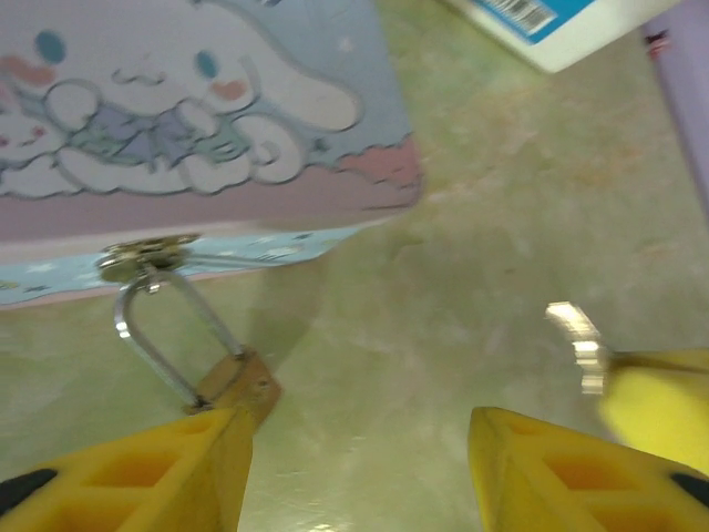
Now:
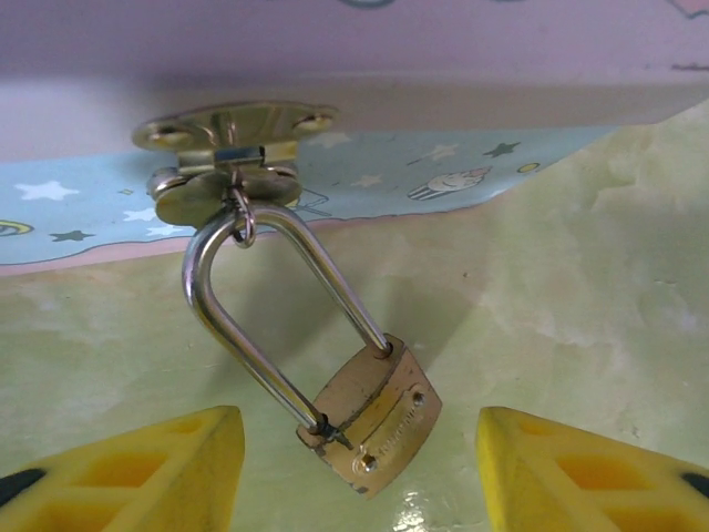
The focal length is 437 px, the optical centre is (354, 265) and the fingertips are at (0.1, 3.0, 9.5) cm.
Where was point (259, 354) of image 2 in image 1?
[162, 362]
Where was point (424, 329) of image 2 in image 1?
[274, 343]
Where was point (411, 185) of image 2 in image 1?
[255, 253]
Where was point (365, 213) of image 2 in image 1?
[231, 268]
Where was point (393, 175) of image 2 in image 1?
[241, 250]
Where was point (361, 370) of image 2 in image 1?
[225, 368]
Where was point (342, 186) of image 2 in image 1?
[210, 256]
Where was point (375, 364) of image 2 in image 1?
[233, 364]
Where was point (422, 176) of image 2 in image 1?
[260, 250]
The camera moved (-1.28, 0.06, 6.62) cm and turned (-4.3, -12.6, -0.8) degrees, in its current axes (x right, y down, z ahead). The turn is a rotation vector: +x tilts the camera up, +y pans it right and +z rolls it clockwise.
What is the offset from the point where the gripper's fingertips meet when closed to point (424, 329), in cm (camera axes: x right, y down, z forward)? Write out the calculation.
Match in image 1: (274, 343)
Lens distortion: small
Corrected for the turn = (274, 343) rotated by (4.3, 12.6, 0.8) degrees = (371, 308)
Disparity in x = 371 − 424 = -53 px
Pixels from centre = 371 − 354 = 17 px
Depth = (focal length × move right − pixels from centre × move ahead) / disparity = (437 × (-1.28) − 17 × 6.62) / (-53) = (-559.36 − 112.54) / (-53) = -671.9 / (-53) = 12.7 cm
Right of the camera = (x − centre x) × depth / focal length = (424 − 354) × 12.7 / 437 = 2.0 cm
Down from the camera = (y − centre y) × depth / focal length = (329 − 265) × 12.7 / 437 = 1.9 cm
From the fingertips = (right, down, depth) − fingertips = (2.0, 1.9, 12.7) − (0.1, 3.0, 9.5) = (1.9, -1.1, 3.2) cm
Between the fingers? no
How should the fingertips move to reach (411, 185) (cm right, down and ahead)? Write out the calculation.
Match in image 1: (255, 253)
Lens distortion: small
Corrected for the turn = (255, 253) rotated by (4.3, 12.6, 0.8) degrees = (353, 220)
Disparity in x = 353 − 411 = -58 px
Pixels from centre = 353 − 354 = -1 px
Depth = (focal length × move right − pixels from centre × move ahead) / disparity = (437 × (-1.28) − (-1) × 6.62) / (-58) = (-559.36 − (-6.62)) / (-58) = -552.74 / (-58) = 9.5 cm
Right of the camera = (x − centre x) × depth / focal length = (411 − 354) × 9.5 / 437 = 1.2 cm
Down from the camera = (y − centre y) × depth / focal length = (185 − 265) × 9.5 / 437 = -1.7 cm
From the fingertips = (right, down, depth) − fingertips = (1.2, -1.7, 9.5) − (0.1, 3.0, 9.5) = (1.1, -4.7, 0.0) cm
Between the fingers? no
